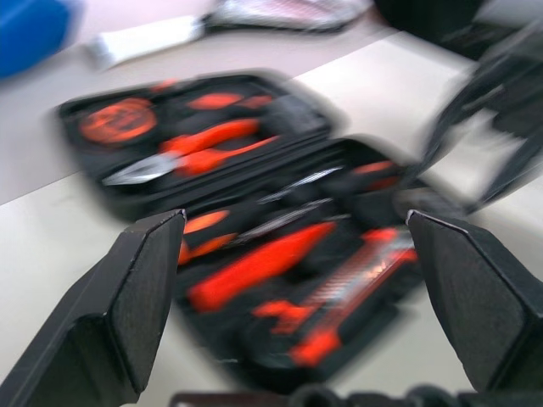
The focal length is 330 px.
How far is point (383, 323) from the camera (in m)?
0.185
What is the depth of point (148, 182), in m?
0.218
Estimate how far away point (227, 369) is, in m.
0.160
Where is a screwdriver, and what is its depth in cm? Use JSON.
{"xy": [272, 259], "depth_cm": 20.2}
